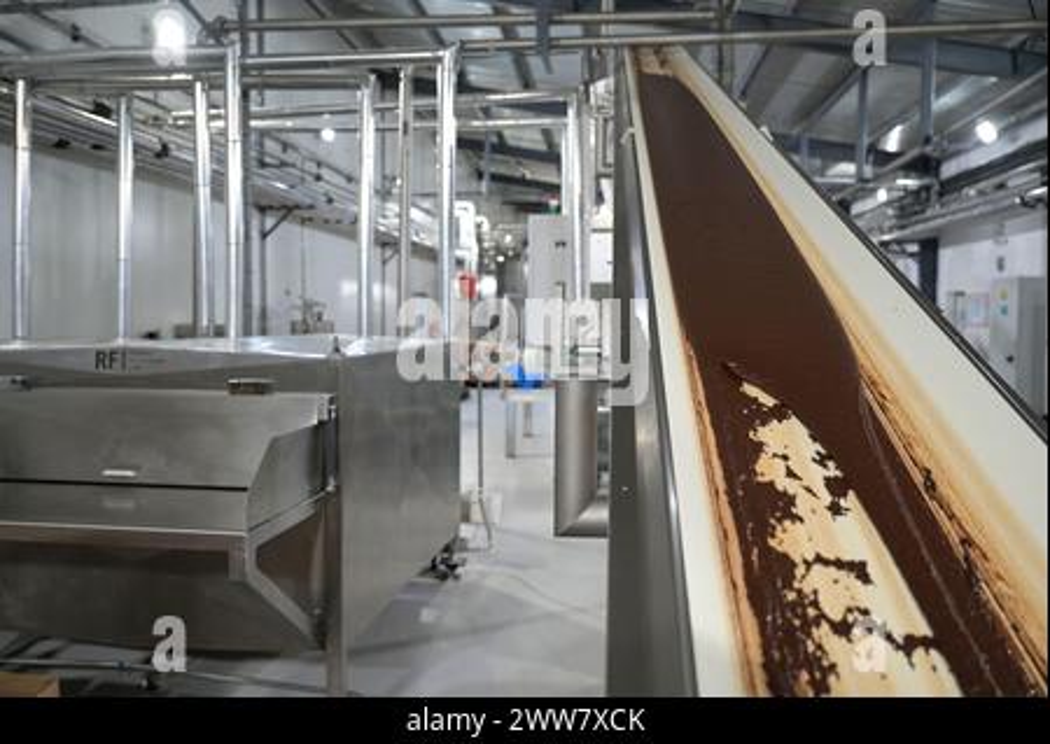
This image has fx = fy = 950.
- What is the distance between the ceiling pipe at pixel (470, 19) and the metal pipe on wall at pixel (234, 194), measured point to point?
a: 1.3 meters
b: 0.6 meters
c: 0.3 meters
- a: 1.3 meters
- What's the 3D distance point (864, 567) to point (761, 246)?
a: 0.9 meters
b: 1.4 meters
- a: 0.9 meters
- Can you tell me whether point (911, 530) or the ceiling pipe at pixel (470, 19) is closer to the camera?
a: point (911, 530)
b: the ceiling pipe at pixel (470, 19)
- a: point (911, 530)
